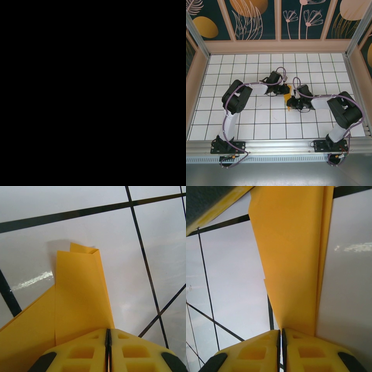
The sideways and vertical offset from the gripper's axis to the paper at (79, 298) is 0.02 meters to the left and 0.03 meters up.
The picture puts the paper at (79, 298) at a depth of 0.08 meters.
